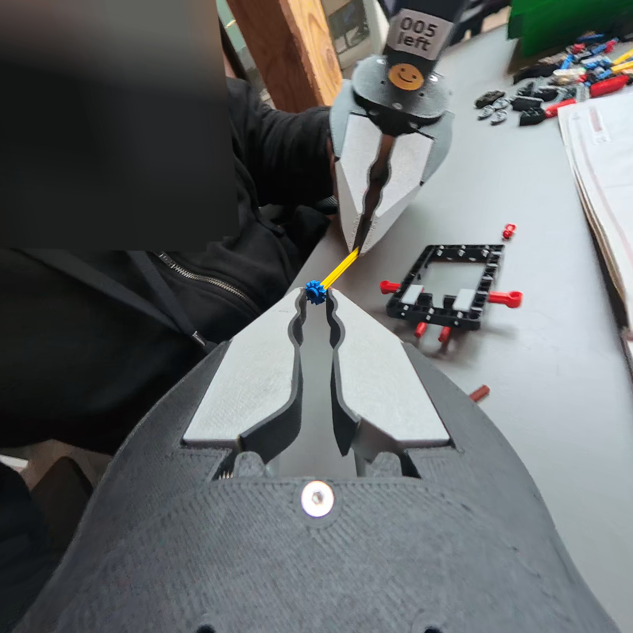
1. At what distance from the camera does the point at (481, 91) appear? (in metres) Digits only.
0.368
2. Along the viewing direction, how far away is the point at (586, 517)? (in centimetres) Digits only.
10.6
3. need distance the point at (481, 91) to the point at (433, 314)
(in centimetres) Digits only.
40.5
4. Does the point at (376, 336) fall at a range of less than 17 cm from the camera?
yes
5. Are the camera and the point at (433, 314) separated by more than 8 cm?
yes
